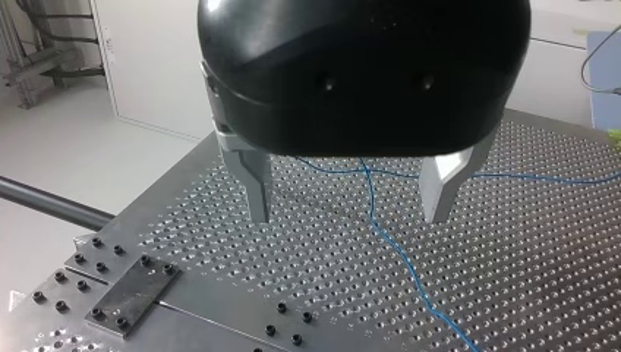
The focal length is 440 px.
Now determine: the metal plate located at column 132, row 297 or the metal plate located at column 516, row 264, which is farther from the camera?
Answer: The metal plate located at column 516, row 264
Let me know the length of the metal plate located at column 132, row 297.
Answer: 95 millimetres
